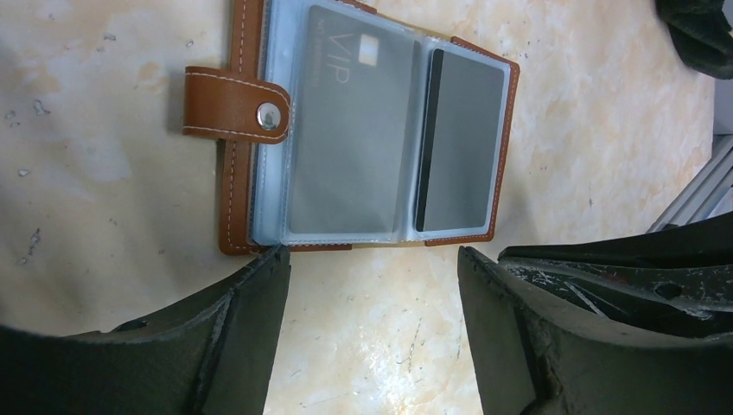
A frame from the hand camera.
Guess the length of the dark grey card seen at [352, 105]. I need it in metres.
0.085
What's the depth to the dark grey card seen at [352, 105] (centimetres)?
14.9
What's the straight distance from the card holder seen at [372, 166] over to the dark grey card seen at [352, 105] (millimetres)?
27
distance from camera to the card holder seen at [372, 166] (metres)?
0.160
